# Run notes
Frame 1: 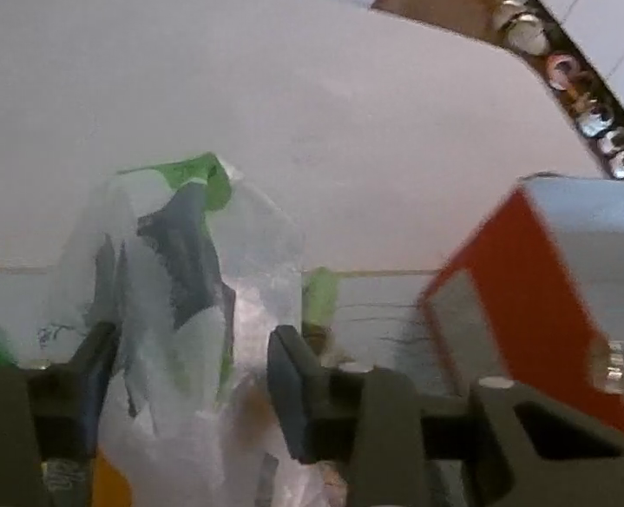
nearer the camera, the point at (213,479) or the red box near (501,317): the point at (213,479)
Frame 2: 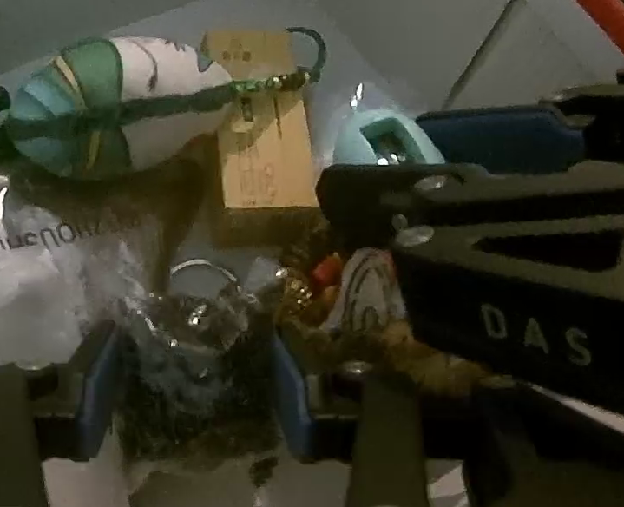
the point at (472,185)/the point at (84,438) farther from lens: the point at (472,185)
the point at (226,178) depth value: 0.194 m
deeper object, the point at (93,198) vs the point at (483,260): the point at (93,198)
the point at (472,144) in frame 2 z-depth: 0.175 m
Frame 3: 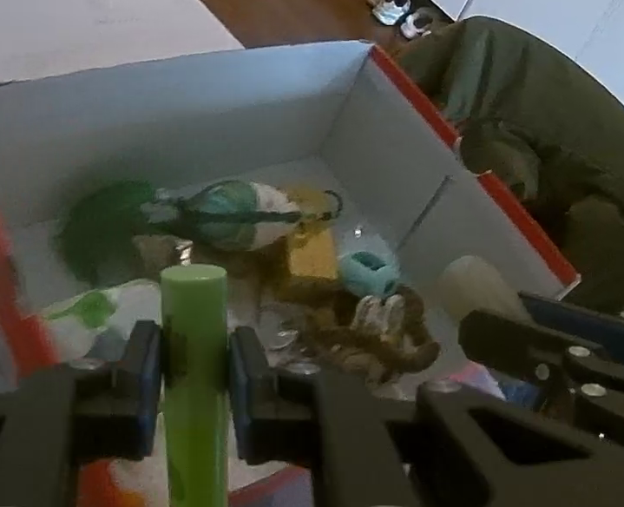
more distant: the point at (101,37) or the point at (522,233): the point at (101,37)
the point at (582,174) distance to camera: 0.711 m
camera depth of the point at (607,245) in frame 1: 0.434 m
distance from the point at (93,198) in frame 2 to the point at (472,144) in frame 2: 0.109 m
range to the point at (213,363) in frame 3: 0.136 m
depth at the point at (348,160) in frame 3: 0.473 m
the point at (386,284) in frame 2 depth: 0.177 m
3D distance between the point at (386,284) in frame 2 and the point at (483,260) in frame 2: 0.082 m
